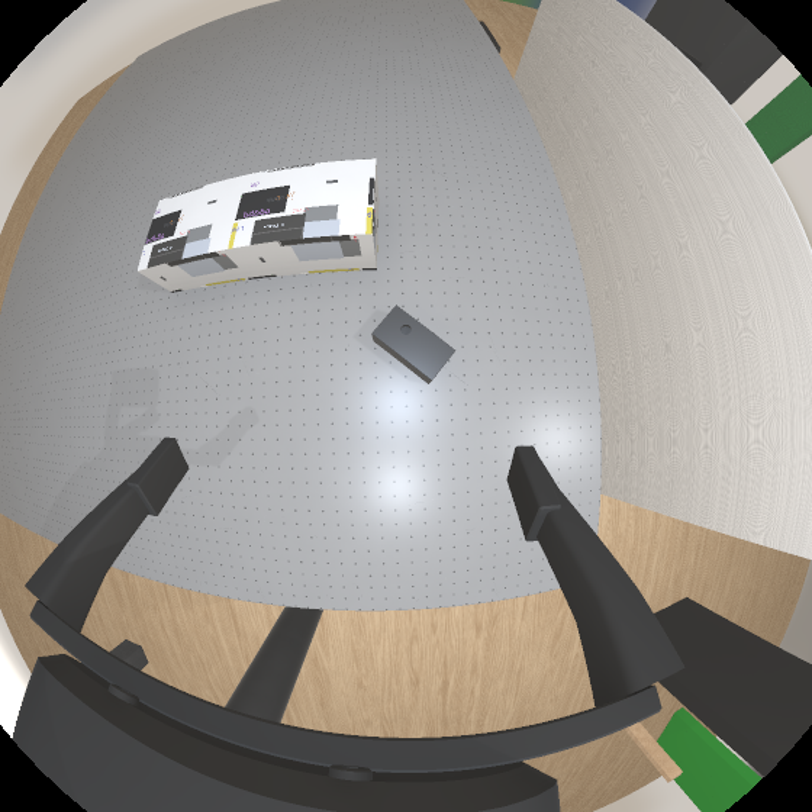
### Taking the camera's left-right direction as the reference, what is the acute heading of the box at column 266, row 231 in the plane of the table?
1 degree

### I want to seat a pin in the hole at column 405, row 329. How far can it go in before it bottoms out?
6 mm

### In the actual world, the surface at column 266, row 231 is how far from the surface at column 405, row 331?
159 mm

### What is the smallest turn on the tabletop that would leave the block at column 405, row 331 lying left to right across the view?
38 degrees

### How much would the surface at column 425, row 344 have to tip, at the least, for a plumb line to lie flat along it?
90 degrees

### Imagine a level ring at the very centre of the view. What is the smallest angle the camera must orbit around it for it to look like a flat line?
87 degrees

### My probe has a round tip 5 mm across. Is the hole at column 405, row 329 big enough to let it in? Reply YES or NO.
YES

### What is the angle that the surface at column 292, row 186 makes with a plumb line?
90 degrees

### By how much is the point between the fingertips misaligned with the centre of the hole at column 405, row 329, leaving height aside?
98 mm

